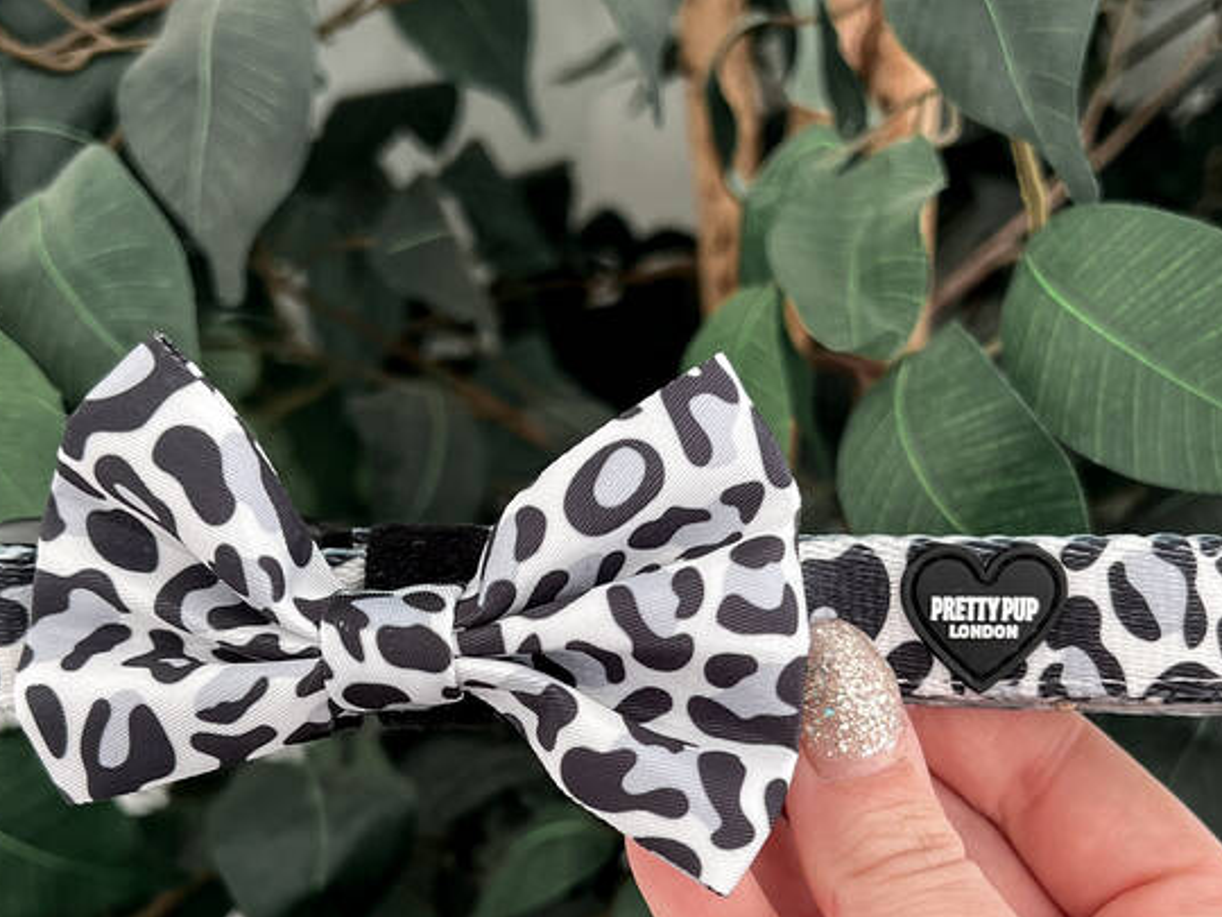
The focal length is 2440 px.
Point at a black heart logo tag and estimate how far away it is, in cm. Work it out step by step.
Position in the image: (983, 605)
Edges: (904, 607), (1062, 601)
Size in pixels = √((1062 − 904)² + (607 − 601)²) = 158 px
Physical size ≈ 2.0 cm
Depth = focal length × physical size ÷ size in pixels = 2440 × 2.0 ÷ 158 = 30.9 cm
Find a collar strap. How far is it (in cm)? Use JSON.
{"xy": [960, 616], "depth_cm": 31.0}
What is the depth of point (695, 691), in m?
0.30
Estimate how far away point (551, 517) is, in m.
0.31
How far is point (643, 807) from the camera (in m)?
0.30
